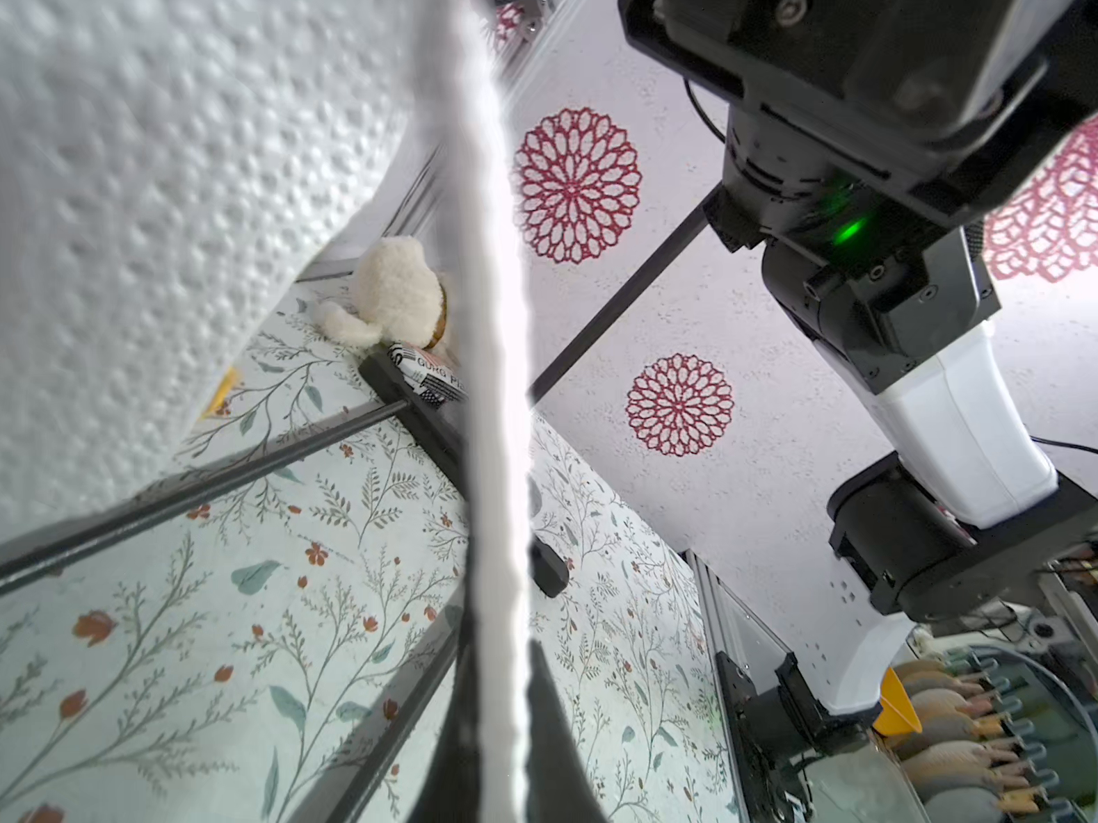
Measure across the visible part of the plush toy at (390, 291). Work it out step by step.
Real size ~ 12.1 cm
Edge pixels: (384, 340), (397, 237)
Size in the image = sqrt((397 - 384)**2 + (340 - 237)**2) = 104 px
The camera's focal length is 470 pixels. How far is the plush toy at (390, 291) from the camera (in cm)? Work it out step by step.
Depth = focal length * real size / size in the image = 470 * 12.1 / 104 = 54.7 cm
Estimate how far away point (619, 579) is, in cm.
58.6
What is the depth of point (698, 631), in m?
0.645
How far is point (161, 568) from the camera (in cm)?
26.0
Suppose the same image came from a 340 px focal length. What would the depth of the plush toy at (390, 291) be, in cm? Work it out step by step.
Depth = focal length * real size / size in the image = 340 * 12.1 / 104 = 39.6 cm
